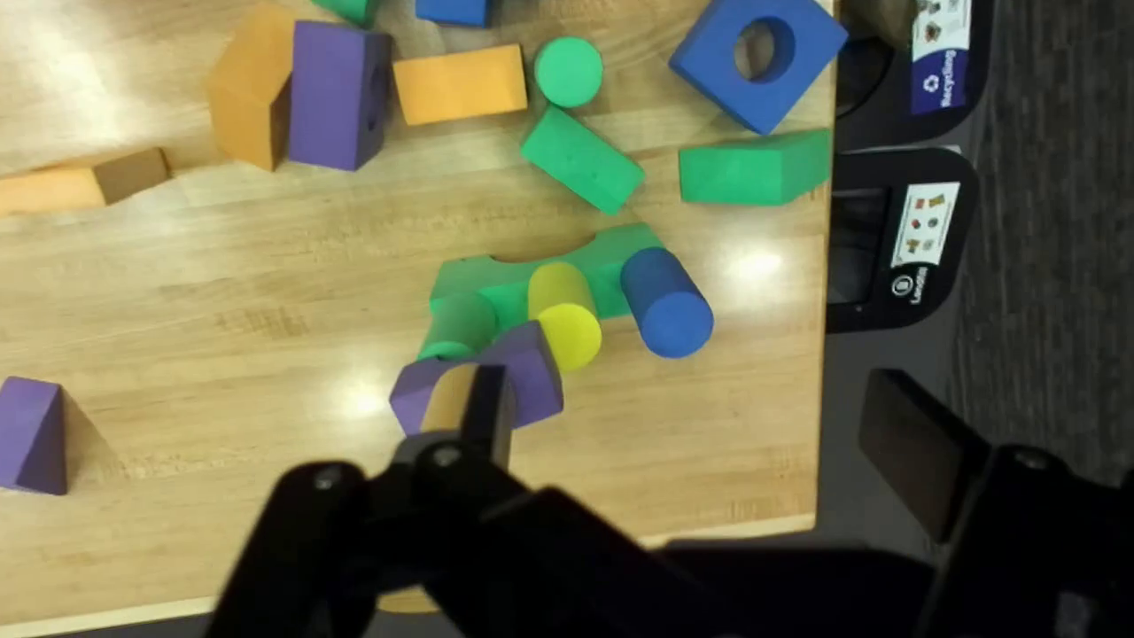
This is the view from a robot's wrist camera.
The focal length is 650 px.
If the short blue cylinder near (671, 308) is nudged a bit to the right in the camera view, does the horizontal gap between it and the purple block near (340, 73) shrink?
no
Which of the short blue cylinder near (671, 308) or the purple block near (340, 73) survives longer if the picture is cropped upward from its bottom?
the purple block
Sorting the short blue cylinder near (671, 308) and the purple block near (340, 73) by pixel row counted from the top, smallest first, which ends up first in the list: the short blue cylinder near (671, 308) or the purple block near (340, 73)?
the purple block
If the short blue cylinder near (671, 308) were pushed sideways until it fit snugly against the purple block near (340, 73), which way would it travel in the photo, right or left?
left
